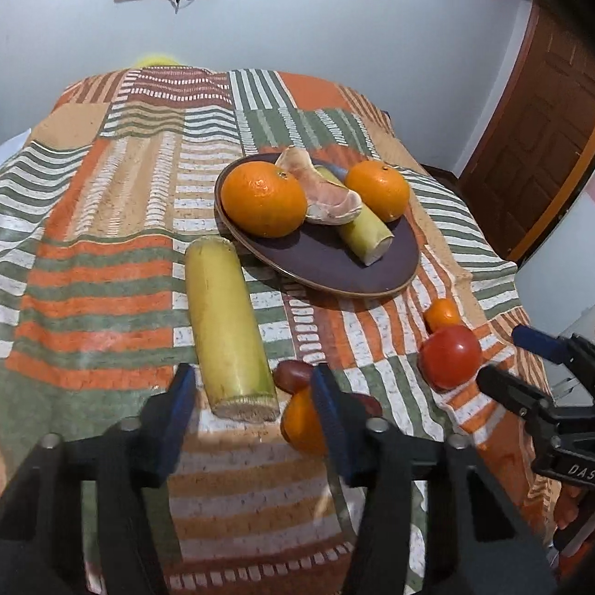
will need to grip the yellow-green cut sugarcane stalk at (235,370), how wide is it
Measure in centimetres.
3.5 centimeters

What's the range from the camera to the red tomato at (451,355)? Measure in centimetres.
15.9 centimeters

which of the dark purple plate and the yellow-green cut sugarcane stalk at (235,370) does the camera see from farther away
the dark purple plate

